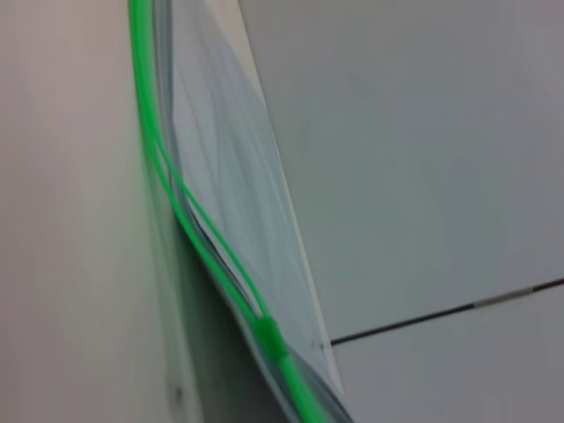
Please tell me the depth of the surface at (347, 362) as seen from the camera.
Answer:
0.414m.
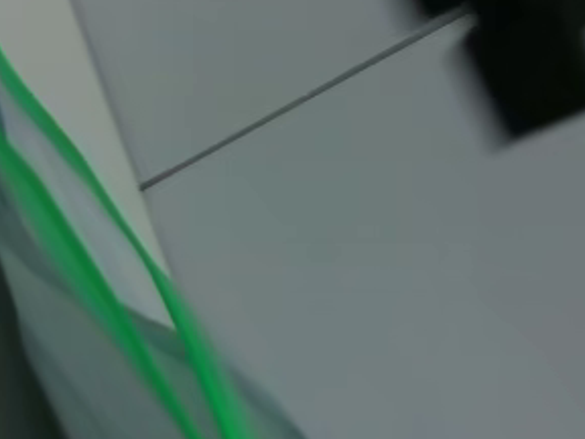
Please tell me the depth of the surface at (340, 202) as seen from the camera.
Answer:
0.564m.
